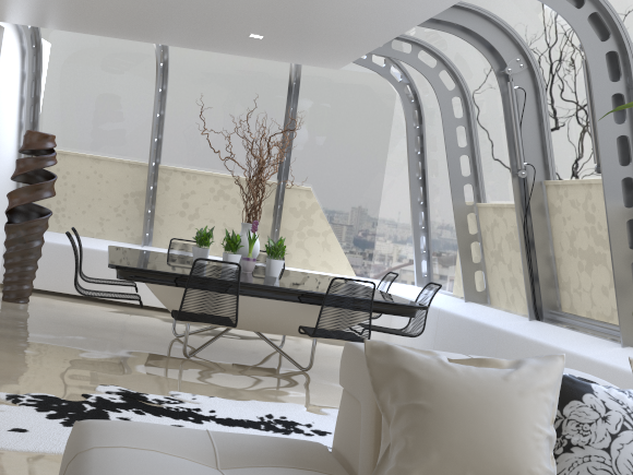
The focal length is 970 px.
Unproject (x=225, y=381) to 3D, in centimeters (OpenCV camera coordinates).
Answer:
(-68, 108, 728)

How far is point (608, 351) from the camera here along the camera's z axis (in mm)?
6817

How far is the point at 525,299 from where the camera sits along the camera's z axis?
8.99 metres

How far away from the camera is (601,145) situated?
674 centimetres

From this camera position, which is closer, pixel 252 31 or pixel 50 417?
pixel 50 417

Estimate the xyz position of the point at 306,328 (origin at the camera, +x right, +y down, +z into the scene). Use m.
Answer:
(-0.08, 0.70, 7.49)

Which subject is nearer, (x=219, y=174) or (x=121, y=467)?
(x=121, y=467)

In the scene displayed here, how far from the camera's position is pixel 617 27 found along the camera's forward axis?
21.9 feet

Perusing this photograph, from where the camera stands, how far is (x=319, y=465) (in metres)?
3.14

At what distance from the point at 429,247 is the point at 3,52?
5336mm

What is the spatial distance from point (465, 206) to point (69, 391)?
16.4ft

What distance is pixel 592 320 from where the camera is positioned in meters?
7.61

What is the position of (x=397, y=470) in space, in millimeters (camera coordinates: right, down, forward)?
(222, 635, 2656)

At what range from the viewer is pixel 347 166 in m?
11.5

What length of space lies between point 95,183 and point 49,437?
7.21 m

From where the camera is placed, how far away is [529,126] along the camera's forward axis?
8.18 meters

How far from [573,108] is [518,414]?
17.7 ft

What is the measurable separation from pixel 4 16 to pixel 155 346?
12.6 ft

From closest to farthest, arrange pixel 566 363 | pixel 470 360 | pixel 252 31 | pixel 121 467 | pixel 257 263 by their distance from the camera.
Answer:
pixel 121 467, pixel 470 360, pixel 566 363, pixel 252 31, pixel 257 263

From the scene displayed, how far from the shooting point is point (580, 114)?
757cm

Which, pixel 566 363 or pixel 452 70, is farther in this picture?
pixel 452 70

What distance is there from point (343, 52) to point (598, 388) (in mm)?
6535

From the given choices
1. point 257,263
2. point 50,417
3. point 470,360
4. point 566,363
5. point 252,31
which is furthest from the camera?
point 257,263
